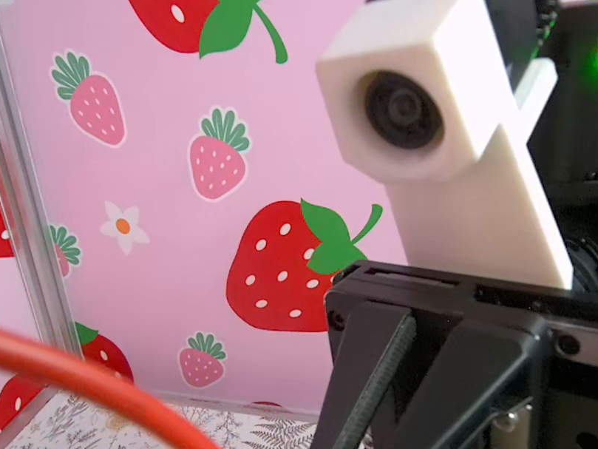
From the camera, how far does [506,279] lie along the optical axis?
0.476ft

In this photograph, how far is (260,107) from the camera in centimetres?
54.2

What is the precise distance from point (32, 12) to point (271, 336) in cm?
41.4

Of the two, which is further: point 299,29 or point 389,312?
point 299,29

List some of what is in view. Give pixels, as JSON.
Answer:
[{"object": "red cable", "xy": [120, 392]}]

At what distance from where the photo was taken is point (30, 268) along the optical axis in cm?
65.1

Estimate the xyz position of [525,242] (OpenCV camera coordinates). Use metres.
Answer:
(0.062, 0.005, 0.133)

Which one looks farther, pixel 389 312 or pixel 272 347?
pixel 272 347

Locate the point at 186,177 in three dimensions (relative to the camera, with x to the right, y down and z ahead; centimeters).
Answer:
(-12.6, -4.4, 58.8)

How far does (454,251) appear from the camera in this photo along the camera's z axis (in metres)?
0.151

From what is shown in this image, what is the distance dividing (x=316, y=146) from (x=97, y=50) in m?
0.243

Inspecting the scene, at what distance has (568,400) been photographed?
5.06 inches

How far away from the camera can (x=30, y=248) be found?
0.641 meters

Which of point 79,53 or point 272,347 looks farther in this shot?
point 272,347

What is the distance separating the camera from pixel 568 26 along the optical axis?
168mm

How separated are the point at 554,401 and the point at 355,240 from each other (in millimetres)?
437

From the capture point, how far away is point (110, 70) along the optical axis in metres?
0.567

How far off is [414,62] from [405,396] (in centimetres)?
8.7
